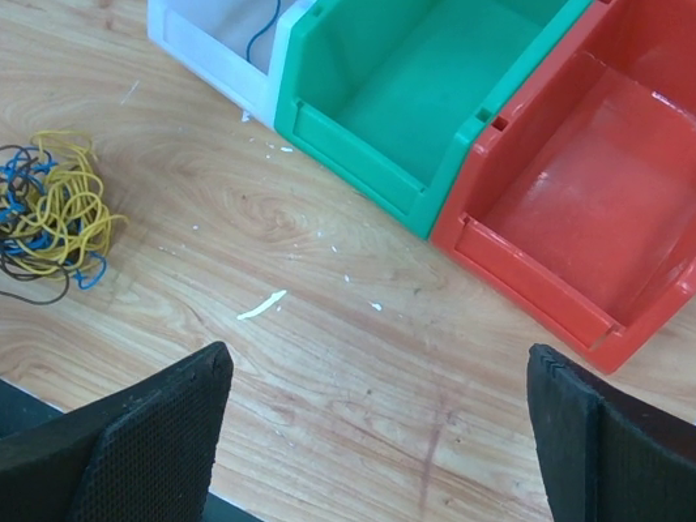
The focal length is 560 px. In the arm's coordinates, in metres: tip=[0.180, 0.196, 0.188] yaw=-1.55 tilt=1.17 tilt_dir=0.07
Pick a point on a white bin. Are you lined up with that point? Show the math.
White bin: pixel (209, 9)
Going straight down, the gripper lands at: (432, 412)
Offset right in the picture ≈ -0.149 m
Offset up in the picture ≈ 0.273 m
Picture right, in the arm's axes = (cos(yaw), sin(yaw)) = (cos(-1.55), sin(-1.55)) = (0.021, -1.000)
Picture up, in the arm's axes = (-sin(yaw), cos(yaw)) = (1.000, 0.021)
Move = offset right × picture right + offset up × picture up = -0.149 × (0.021, -1.000) + 0.273 × (1.000, 0.021) = (0.270, 0.155) m
Target = tip + move = (0.180, 0.196) + (0.270, 0.155) = (0.450, 0.351) m
Distance to move = √(0.270² + 0.155²) = 0.311 m
Lined up (within 0.02 m)? 0.311 ≥ 0.02, so no
